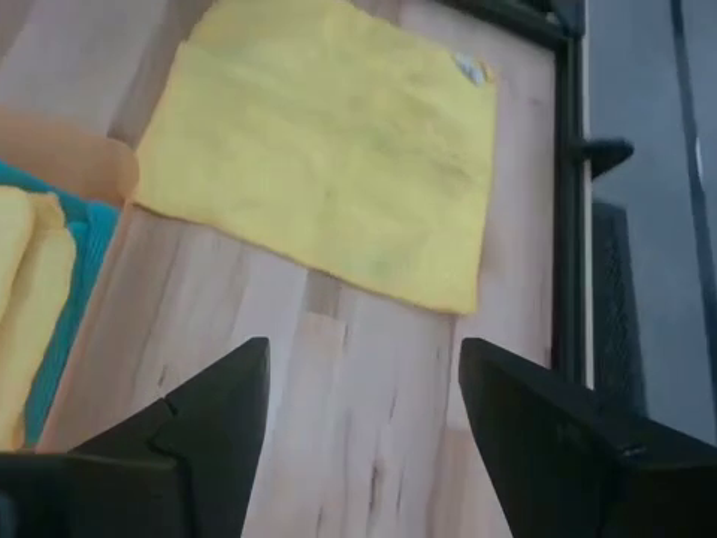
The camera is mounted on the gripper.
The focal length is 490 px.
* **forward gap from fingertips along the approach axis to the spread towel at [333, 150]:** 33.5 cm
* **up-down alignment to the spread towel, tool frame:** Up by 0.6 cm
